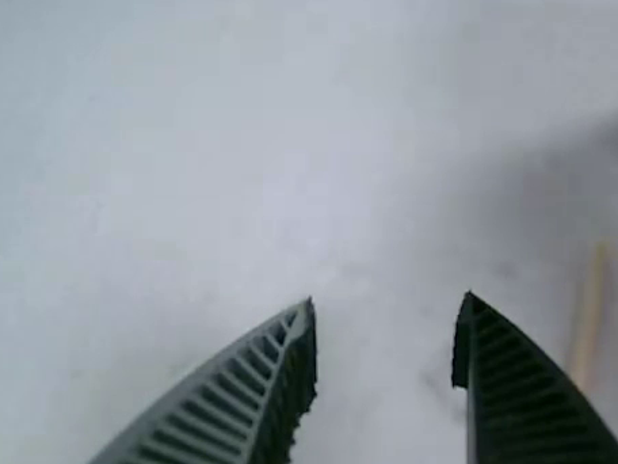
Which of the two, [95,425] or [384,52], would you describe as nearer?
[95,425]

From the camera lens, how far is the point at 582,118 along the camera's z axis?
9.74 inches

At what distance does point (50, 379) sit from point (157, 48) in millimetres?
193

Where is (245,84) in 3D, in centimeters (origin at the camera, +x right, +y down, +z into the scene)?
(-3.2, -7.5, 31.3)

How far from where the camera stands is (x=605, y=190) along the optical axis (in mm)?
225

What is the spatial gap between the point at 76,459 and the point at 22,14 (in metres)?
0.310

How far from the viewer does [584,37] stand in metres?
0.273

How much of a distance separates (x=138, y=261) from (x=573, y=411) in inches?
7.98

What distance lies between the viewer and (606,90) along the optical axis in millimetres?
252

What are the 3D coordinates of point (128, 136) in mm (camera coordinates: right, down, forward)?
(-90, -48, 311)

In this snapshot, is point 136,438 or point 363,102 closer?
point 136,438

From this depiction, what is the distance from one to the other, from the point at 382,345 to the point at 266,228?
0.073 m

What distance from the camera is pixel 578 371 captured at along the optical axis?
0.190 metres

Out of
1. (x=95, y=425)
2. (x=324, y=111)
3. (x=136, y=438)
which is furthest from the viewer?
(x=324, y=111)

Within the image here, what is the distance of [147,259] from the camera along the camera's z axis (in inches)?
10.33

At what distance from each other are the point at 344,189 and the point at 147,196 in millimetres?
93

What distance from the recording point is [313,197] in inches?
10.19

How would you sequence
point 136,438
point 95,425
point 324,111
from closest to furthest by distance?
point 136,438 < point 95,425 < point 324,111

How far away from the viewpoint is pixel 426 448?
19.0 centimetres

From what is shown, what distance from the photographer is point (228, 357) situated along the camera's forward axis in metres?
0.111

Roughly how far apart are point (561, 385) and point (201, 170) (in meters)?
0.212

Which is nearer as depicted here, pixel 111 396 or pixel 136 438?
pixel 136 438

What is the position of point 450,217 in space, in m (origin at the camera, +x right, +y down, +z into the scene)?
(0.055, -0.005, 0.236)
